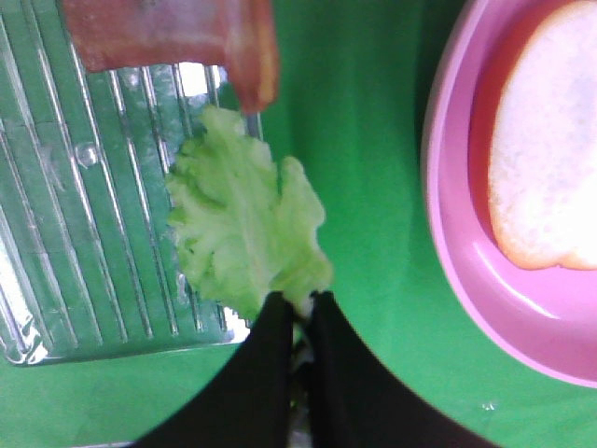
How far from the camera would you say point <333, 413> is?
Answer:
~2.7in
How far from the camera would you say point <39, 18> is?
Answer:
~6.0in
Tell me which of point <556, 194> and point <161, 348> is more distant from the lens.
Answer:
point <161, 348>
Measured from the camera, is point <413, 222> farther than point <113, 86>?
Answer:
yes
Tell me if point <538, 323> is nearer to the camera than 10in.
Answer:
yes
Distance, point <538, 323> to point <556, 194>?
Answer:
~2.5in
